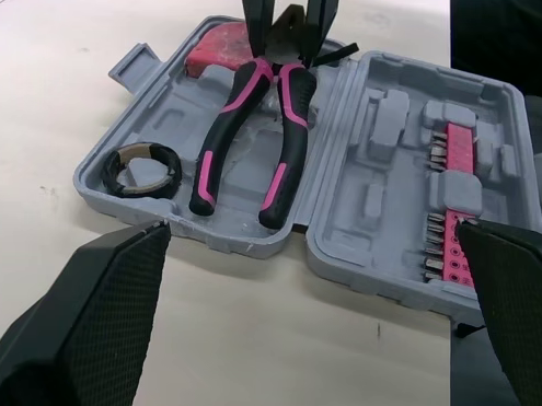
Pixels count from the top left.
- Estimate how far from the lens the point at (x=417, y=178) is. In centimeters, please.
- 25.9 cm
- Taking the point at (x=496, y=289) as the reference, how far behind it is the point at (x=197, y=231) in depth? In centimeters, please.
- 12.7 cm
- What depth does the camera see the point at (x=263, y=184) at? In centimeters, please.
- 24.9 cm
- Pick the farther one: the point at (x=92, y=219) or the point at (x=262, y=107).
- The point at (x=262, y=107)
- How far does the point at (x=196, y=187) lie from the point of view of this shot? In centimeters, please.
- 21.7 cm
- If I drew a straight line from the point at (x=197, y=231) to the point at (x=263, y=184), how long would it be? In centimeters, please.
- 5.4 cm
